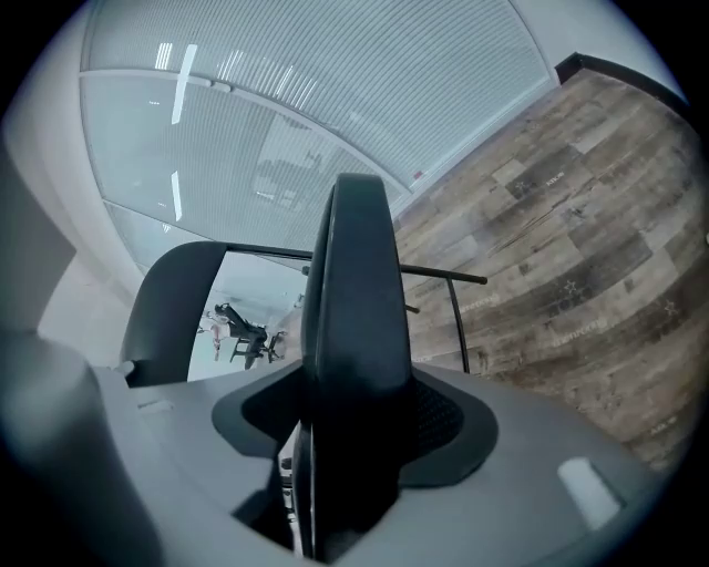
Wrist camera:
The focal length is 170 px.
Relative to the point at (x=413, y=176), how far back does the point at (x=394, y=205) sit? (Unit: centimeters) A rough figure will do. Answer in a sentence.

The point at (x=394, y=205) is farther by 17 cm.

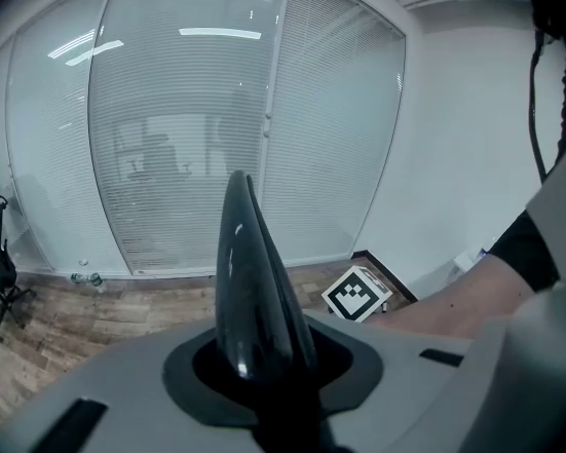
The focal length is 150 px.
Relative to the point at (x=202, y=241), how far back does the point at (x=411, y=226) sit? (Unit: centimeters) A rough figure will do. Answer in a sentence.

The point at (x=411, y=226) is farther by 17 cm.

